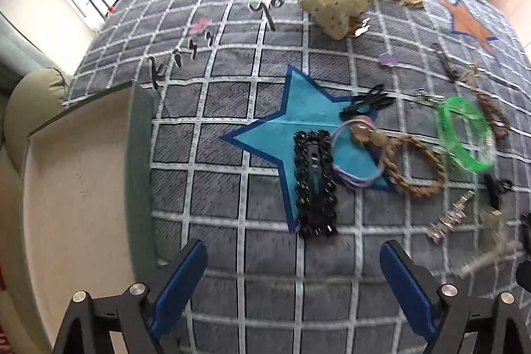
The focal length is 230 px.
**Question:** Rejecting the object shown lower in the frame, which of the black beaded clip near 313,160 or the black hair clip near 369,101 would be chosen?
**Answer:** the black hair clip

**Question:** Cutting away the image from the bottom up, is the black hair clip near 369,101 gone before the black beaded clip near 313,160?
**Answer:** no

